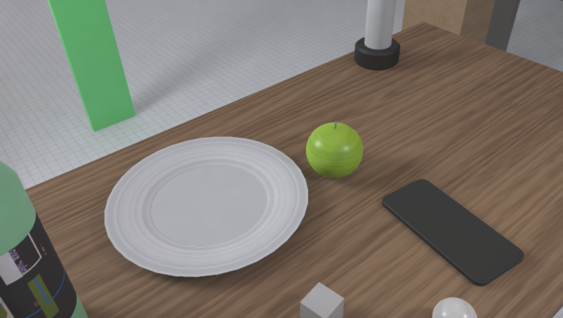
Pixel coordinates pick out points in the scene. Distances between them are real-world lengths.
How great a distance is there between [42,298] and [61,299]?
0.023 m

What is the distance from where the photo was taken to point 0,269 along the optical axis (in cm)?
35.8

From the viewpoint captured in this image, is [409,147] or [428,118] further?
[428,118]

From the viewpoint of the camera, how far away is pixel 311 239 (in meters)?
0.554

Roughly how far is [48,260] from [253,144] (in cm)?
33.7

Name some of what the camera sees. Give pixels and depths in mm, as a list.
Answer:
- plate [206, 206]: 598 mm
- phone [453, 232]: 544 mm

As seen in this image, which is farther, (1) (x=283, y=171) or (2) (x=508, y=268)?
(1) (x=283, y=171)

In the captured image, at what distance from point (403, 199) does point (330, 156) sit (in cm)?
10.4

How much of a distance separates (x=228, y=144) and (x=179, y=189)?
103mm

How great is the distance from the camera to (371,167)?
652mm

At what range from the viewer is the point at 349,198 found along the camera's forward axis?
606 mm

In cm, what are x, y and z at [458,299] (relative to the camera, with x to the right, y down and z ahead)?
(16.4, 13.0, 44.2)

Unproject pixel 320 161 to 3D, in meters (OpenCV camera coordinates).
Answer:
(0.049, 0.003, 0.602)

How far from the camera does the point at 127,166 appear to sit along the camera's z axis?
0.672 m

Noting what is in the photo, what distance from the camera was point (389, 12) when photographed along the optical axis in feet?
2.681

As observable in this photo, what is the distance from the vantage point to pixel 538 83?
0.814 metres

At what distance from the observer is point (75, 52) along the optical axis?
2.114 metres

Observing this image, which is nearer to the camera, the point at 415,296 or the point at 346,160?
the point at 415,296
